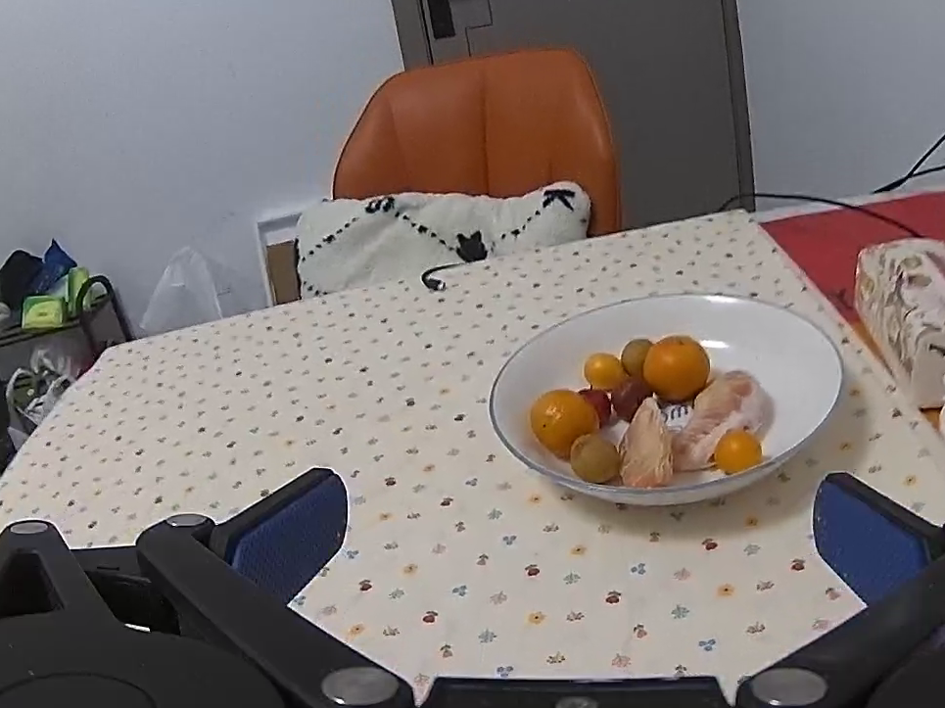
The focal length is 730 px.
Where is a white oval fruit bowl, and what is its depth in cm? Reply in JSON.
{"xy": [753, 337], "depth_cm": 46.4}
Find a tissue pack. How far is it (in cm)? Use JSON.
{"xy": [933, 319], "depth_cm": 39.1}
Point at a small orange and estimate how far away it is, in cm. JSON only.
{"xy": [737, 451], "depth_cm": 35.9}
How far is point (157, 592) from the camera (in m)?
0.075
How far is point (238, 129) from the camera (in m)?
1.734
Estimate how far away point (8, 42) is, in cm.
148.4
